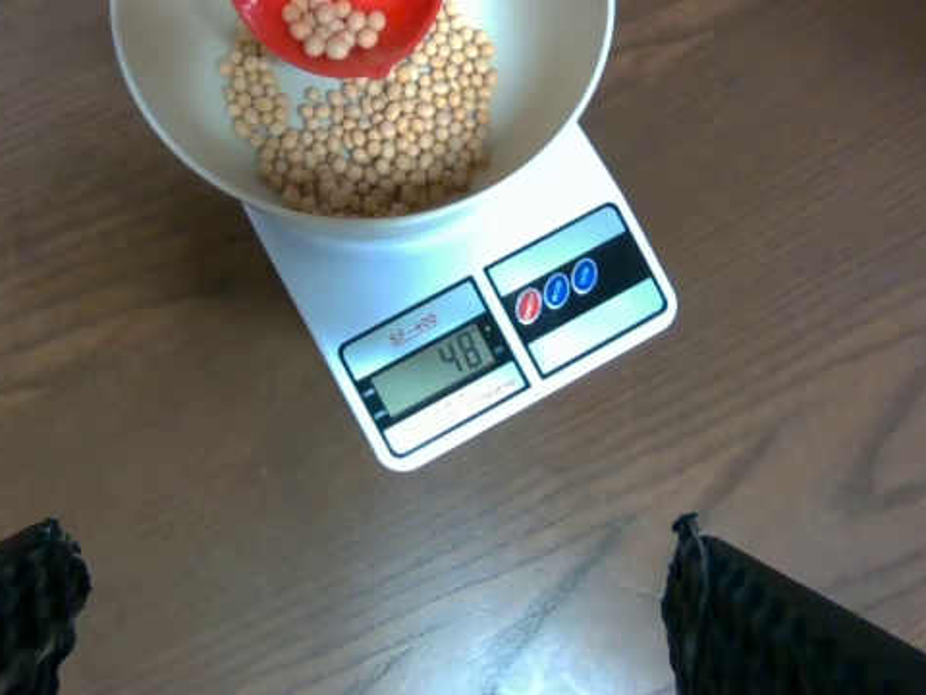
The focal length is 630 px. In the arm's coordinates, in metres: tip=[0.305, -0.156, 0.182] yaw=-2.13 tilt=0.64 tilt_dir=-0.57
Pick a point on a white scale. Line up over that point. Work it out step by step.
White scale: pixel (462, 321)
Spot straight below the gripper: (374, 502)
Offset right in the picture ≈ 0.037 m
Offset up in the picture ≈ 0.078 m
Picture right, in the arm's axes = (cos(yaw), sin(yaw)) = (cos(-2.13), sin(-2.13)) = (-0.531, -0.848)
Picture up, in the arm's axes = (-sin(yaw), cos(yaw)) = (0.848, -0.531)
Move = offset right × picture right + offset up × picture up = 0.037 × (-0.531, -0.848) + 0.078 × (0.848, -0.531) = (0.046, -0.073) m
New position = tip + move = (0.305, -0.156) + (0.046, -0.073) = (0.351, -0.229) m
Length of the move = √(0.046² + (-0.073)²) = 0.086 m
Lined up already (within 0.02 m)? 0.086 ≥ 0.02, so no
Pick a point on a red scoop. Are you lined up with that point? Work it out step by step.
Red scoop: pixel (286, 45)
Spot straight below the gripper: (374, 502)
Offset right in the picture ≈ -0.037 m
Offset up in the picture ≈ 0.178 m
Picture right, in the arm's axes = (cos(yaw), sin(yaw)) = (cos(-2.13), sin(-2.13)) = (-0.531, -0.848)
Picture up, in the arm's axes = (-sin(yaw), cos(yaw)) = (0.848, -0.531)
Move = offset right × picture right + offset up × picture up = -0.037 × (-0.531, -0.848) + 0.178 × (0.848, -0.531) = (0.171, -0.063) m
New position = tip + move = (0.305, -0.156) + (0.171, -0.063) = (0.476, -0.219) m
Length of the move = √(0.171² + (-0.063)²) = 0.182 m
Lined up (within 0.02 m)? 0.182 ≥ 0.02, so no
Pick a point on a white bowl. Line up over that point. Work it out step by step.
White bowl: pixel (170, 31)
Spot straight below the gripper: (374, 502)
Offset right in the picture ≈ -0.075 m
Offset up in the picture ≈ 0.168 m
Picture right, in the arm's axes = (cos(yaw), sin(yaw)) = (cos(-2.13), sin(-2.13)) = (-0.531, -0.848)
Picture up, in the arm's axes = (-sin(yaw), cos(yaw)) = (0.848, -0.531)
Move = offset right × picture right + offset up × picture up = -0.075 × (-0.531, -0.848) + 0.168 × (0.848, -0.531) = (0.182, -0.026) m
New position = tip + move = (0.305, -0.156) + (0.182, -0.026) = (0.487, -0.182) m
Length of the move = √(0.182² + (-0.026)²) = 0.184 m
Lined up already (within 0.02 m)? 0.184 ≥ 0.02, so no
